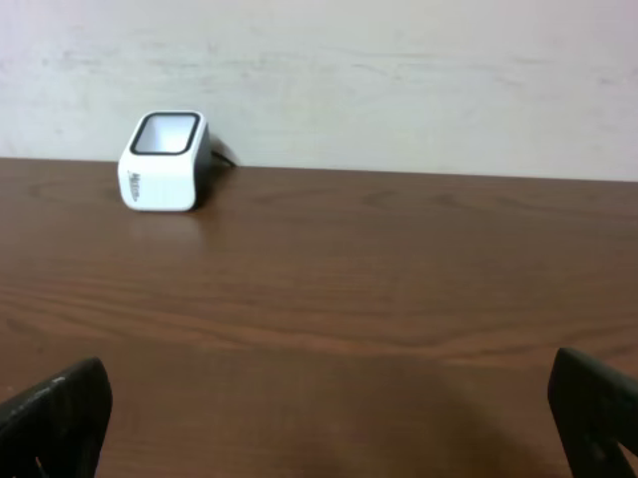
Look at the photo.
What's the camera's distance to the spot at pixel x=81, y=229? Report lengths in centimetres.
The spot at pixel x=81, y=229 sits about 47.5cm away.

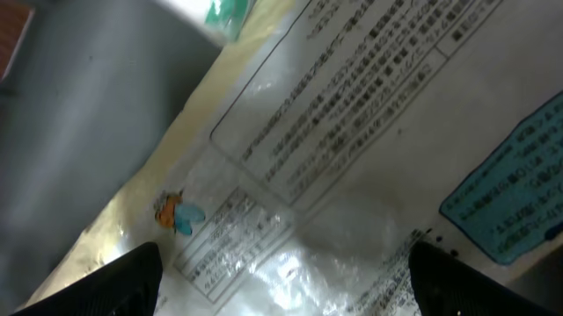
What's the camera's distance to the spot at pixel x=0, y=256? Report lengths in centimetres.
The spot at pixel x=0, y=256 sits about 12.5cm away.

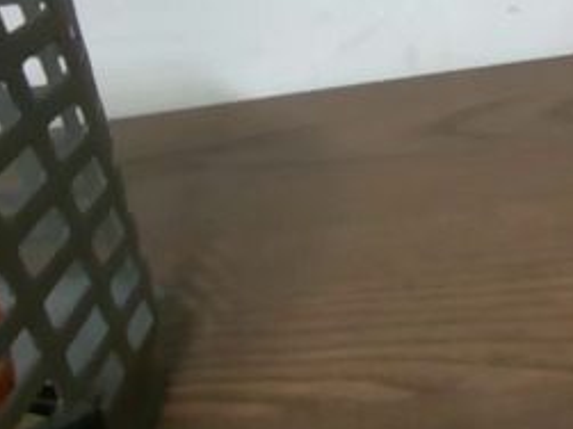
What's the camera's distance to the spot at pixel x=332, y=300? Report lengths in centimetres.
The spot at pixel x=332, y=300 sits about 39.6cm away.

